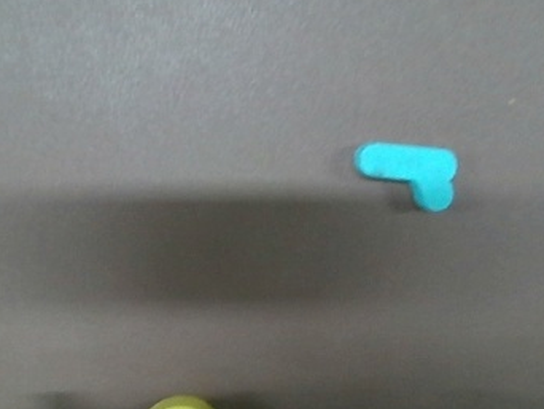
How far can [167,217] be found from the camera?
0.164m

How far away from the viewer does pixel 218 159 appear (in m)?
0.163

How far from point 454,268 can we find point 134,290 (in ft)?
0.288

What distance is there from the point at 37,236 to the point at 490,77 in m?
0.128

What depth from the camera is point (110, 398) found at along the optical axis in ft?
0.552

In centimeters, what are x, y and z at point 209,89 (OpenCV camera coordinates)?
(-1.7, -3.0, 16.1)

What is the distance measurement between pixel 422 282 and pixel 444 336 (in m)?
0.017

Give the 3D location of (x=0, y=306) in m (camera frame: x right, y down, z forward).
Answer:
(-0.074, 0.028, 0.162)

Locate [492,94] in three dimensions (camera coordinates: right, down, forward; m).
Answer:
(0.059, -0.029, 0.169)

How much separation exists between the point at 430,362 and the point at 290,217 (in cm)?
5.7

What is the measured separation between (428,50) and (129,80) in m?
0.079

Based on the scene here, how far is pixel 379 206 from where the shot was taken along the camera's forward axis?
0.169 m

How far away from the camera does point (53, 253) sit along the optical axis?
162 millimetres

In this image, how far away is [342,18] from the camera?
0.162 m

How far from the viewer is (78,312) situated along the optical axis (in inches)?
6.48

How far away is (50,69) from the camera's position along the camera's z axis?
157 mm

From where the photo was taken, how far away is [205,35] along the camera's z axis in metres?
0.160

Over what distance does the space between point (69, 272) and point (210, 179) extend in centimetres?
4.6
